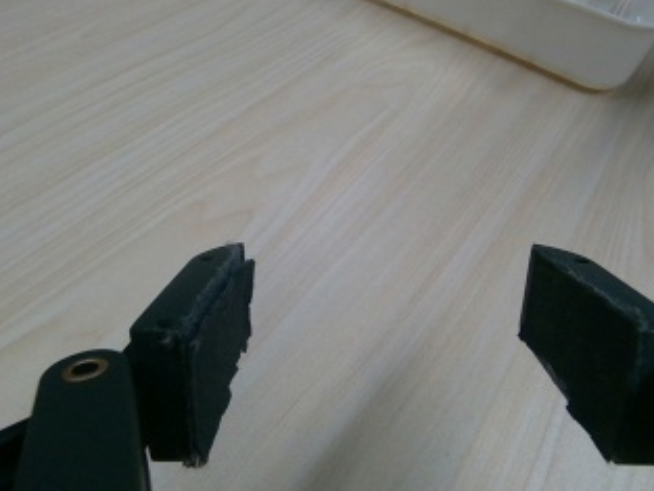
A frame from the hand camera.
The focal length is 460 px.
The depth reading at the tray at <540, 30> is 28.1 cm.
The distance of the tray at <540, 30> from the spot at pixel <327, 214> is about 19.3 cm.
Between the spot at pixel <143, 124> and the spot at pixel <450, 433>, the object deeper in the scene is the spot at pixel <143, 124>.
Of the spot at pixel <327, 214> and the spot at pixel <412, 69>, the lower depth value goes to the spot at pixel <327, 214>.
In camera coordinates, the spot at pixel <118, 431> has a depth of 5.6 cm.
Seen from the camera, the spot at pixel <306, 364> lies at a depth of 17.2 cm.
